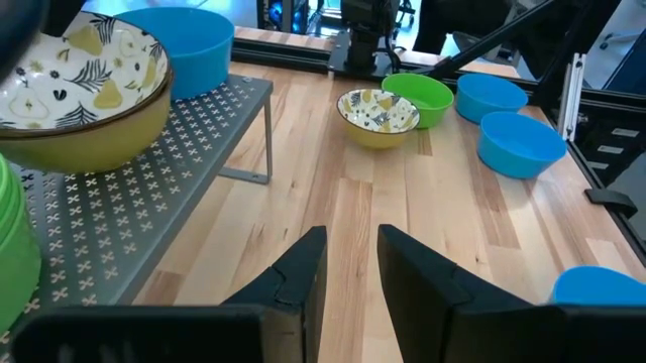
Determine whether the blue mini bowl at [517, 155] lies to the right or left of the gripper in image coordinates.
=> right
Is the white floral mini bowl at [91, 75] farther from the gripper's fingertips than 15 centimeters, taking the shortest straight path? Reply YES or NO.
=> YES
Will the fingertips stop short of the blue mini bowl at [517, 155] if the gripper is pushed forward 50 centimeters? Reply YES or NO.
=> NO
